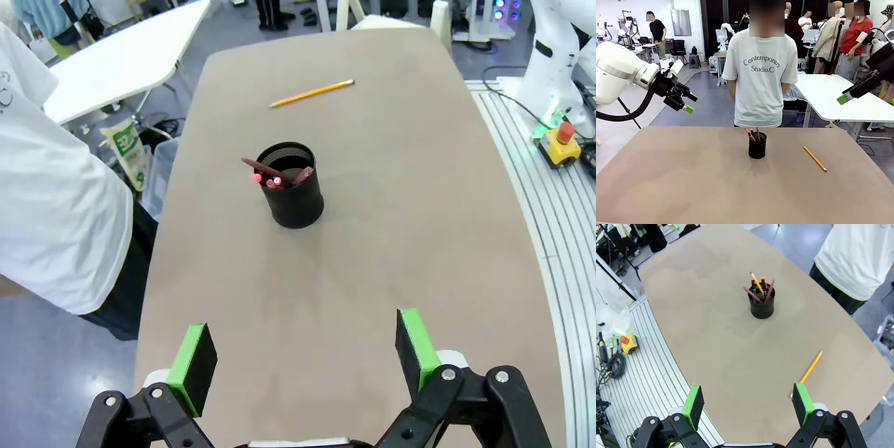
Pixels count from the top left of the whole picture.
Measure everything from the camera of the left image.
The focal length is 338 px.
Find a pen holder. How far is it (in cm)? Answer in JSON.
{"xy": [297, 193], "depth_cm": 42.9}
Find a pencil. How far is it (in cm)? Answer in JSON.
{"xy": [313, 92], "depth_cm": 64.5}
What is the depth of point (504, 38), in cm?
199.5
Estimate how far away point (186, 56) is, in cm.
259.5
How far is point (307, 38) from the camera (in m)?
0.770
